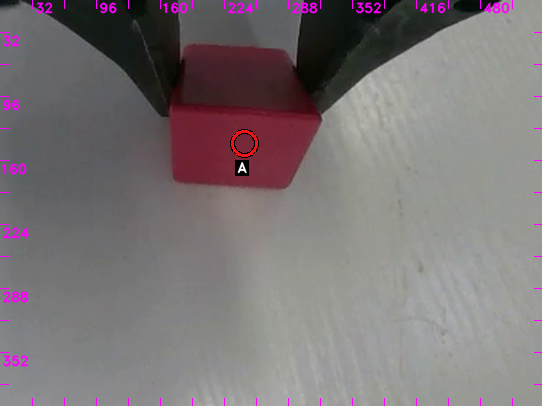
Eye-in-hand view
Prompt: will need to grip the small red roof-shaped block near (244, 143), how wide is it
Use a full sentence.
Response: The estimated width of the small red roof-shaped block near (244, 143) is 3.3 centimeters.

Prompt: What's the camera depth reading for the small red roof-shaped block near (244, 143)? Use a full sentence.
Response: The picture puts the small red roof-shaped block near (244, 143) at a depth of 12.8 centimeters.

